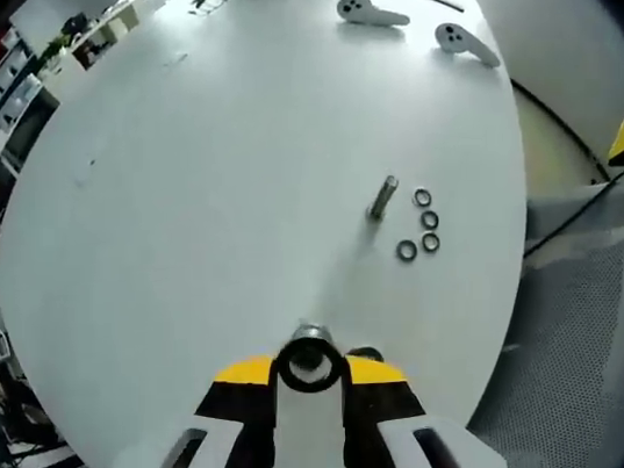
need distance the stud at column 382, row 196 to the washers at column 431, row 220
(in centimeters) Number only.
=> 7.2
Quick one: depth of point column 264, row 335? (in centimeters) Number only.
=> 18.7
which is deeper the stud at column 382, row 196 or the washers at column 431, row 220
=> washers
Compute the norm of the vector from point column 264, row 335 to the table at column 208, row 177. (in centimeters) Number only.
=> 16.4
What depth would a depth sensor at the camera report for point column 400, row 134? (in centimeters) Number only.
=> 23.8
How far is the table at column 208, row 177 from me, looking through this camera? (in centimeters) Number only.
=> 23.3
